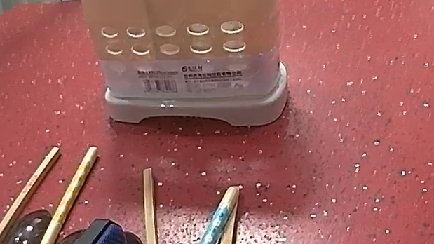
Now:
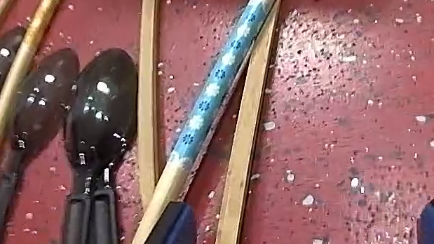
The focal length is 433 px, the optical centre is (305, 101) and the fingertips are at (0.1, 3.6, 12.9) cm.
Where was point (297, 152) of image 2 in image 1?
out of view
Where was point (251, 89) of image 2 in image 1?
out of view
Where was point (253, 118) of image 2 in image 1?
out of view
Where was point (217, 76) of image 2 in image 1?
out of view
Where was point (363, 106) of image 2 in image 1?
out of view
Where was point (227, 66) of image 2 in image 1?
[208, 242]
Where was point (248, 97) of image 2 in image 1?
out of view
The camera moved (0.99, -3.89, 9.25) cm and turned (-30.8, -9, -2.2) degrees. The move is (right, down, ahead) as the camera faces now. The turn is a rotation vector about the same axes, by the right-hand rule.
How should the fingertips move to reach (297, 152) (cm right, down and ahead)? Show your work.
In image 1: out of view, so can't triangulate
Estimated depth ≈ 14.1 cm
Right of the camera = (x − centre x) × depth / focal length = (297 − 305) × 14.1 / 433 = -0.3 cm
Down from the camera = (y − centre y) × depth / focal length = (152 − 101) × 14.1 / 433 = 1.7 cm
From the fingertips = (right, down, depth) − fingertips = (-0.3, 1.7, 14.1) − (0.1, 3.6, 12.9) = (-0.4, -1.9, 1.2) cm
Is that point where the fingertips would close? no
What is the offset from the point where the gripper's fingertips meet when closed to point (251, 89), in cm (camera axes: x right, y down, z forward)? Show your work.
In image 1: out of view, so can't triangulate
Estimated depth ≈ 14.6 cm
Right of the camera = (x − centre x) × depth / focal length = (251 − 305) × 14.6 / 433 = -1.8 cm
Down from the camera = (y − centre y) × depth / focal length = (89 − 101) × 14.6 / 433 = -0.4 cm
From the fingertips = (right, down, depth) − fingertips = (-1.8, -0.4, 14.6) − (0.1, 3.6, 12.9) = (-1.9, -4.0, 1.7) cm
Is that point where the fingertips would close? no
